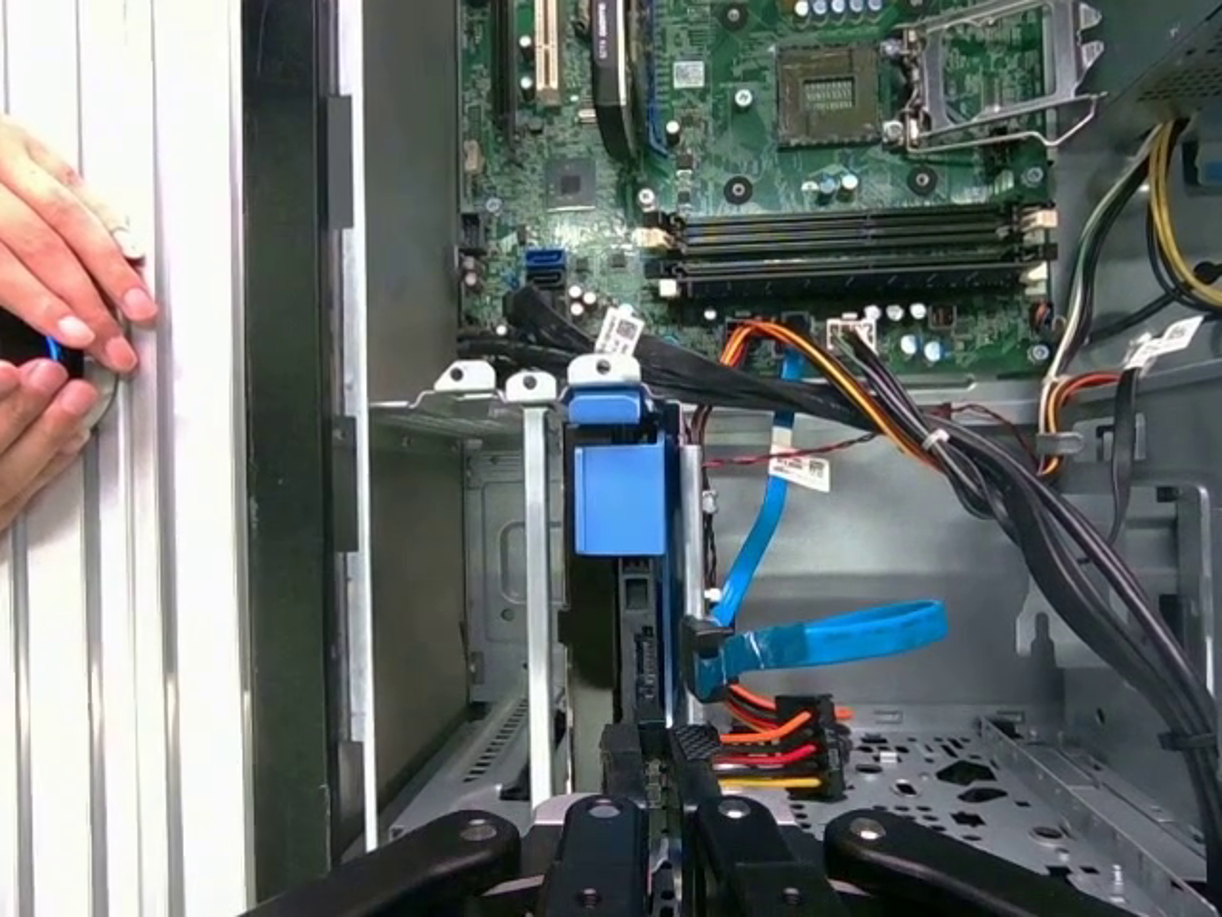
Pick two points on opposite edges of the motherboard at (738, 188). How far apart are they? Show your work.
True span: about 24.4 cm
Opposite edges: (463, 188), (1051, 188)
Span in pixels = 1051 - 463 = 588 px
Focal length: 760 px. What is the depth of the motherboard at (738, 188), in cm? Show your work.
Depth = focal length * true span / span in pixels = 760 * 24.4 / 588 = 31.5 cm
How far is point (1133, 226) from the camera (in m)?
0.307
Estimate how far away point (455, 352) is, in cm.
31.3
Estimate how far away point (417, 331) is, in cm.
26.4
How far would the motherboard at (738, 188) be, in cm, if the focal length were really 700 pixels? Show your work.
Depth = focal length * true span / span in pixels = 700 * 24.4 / 588 = 29.0 cm
